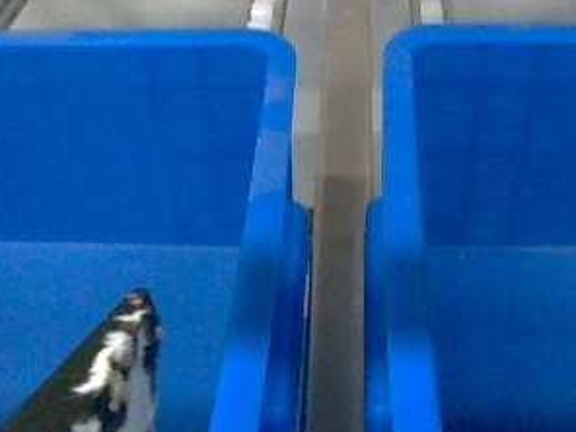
Q: Is the point at (399, 302) or is the metal rail seen at (341, 236) the farther one from the camera?
[A] the metal rail seen at (341, 236) [B] the point at (399, 302)
A: [A]
Q: camera to the point at (534, 203) distance pls
[A] 22.8 cm [B] 46.1 cm
A: [B]
Q: What distance is the point at (36, 246) from the camera at?
[A] 51.6 cm [B] 11.2 cm [C] 18.7 cm [D] 31.0 cm
A: [A]
